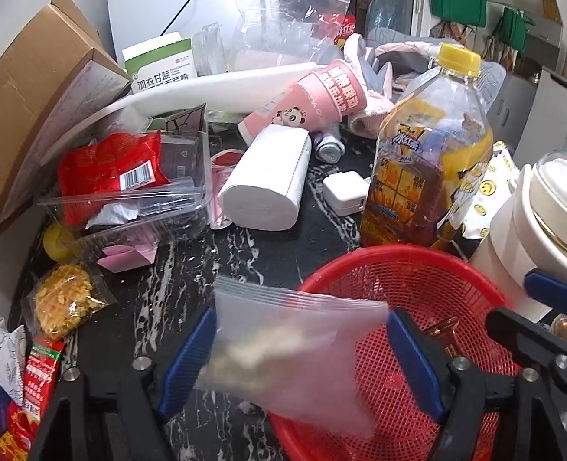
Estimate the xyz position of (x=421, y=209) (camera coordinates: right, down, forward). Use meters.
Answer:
(0.096, -0.015, 0.169)

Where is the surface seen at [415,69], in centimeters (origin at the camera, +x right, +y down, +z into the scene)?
(26.2, -33.2, 42.1)

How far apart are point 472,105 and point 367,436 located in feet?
0.789

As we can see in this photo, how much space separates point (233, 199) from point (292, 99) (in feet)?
0.557

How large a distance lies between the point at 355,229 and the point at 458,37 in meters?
1.891

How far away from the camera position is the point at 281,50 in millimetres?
365

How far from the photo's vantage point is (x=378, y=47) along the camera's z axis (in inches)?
17.42

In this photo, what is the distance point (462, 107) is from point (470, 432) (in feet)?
0.580

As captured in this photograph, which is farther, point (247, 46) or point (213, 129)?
point (213, 129)

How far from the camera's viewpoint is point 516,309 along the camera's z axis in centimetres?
13.7

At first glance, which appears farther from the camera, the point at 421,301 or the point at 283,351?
the point at 421,301

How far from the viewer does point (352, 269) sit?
18.2 cm

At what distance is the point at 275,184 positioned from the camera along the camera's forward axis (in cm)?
24.7

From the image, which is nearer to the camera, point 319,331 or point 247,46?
point 319,331

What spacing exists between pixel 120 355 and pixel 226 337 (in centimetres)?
16.5

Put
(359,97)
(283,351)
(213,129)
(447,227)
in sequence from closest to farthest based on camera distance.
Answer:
(283,351), (447,227), (359,97), (213,129)

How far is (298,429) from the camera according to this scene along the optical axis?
0.111 metres

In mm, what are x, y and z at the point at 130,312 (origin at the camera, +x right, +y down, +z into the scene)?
(-150, 78, 219)

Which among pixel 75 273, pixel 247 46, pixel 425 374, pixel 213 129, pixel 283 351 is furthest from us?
pixel 213 129

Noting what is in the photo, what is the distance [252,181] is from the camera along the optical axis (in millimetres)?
247

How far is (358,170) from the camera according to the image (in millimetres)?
356

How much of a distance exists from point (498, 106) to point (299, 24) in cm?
182.4

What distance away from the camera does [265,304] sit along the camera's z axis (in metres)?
0.104
